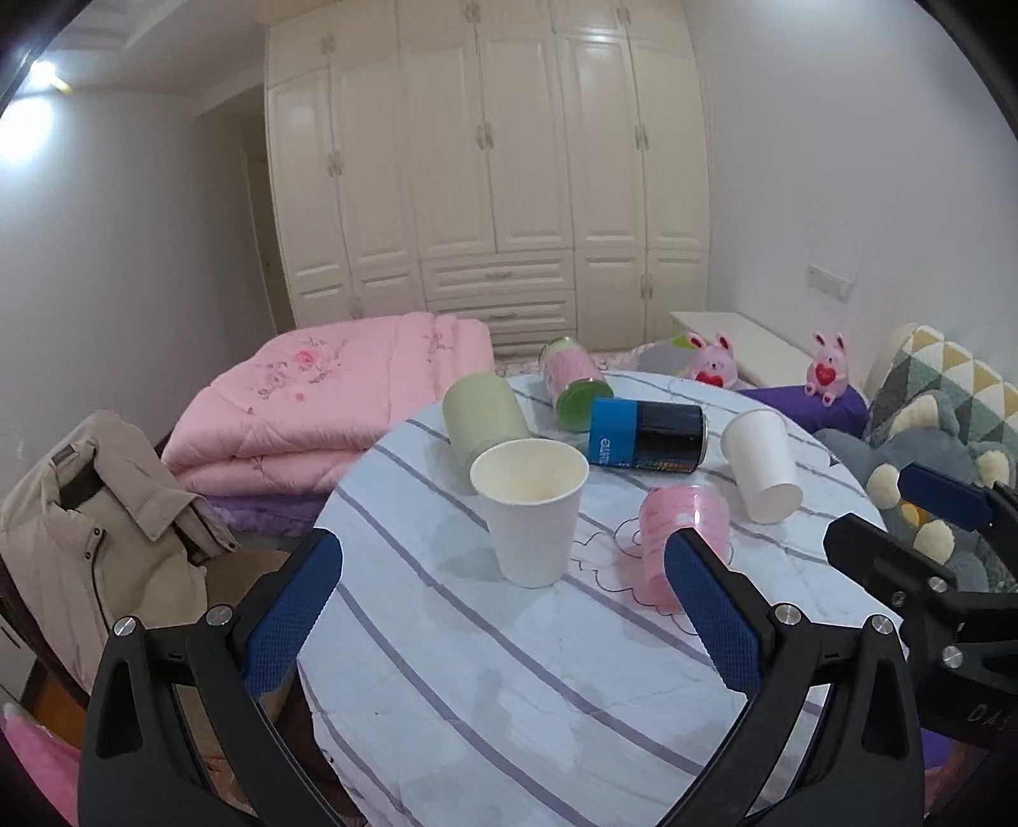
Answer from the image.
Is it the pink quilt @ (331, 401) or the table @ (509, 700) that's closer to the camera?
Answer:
table
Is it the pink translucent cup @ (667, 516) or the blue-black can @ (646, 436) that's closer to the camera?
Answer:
pink translucent cup
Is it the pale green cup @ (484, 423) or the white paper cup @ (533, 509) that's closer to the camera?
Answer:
white paper cup
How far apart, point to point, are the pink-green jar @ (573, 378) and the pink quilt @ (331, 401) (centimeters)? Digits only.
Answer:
69.3
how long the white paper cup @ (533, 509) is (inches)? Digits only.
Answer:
4.0
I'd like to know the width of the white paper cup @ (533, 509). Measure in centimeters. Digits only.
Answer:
6.0
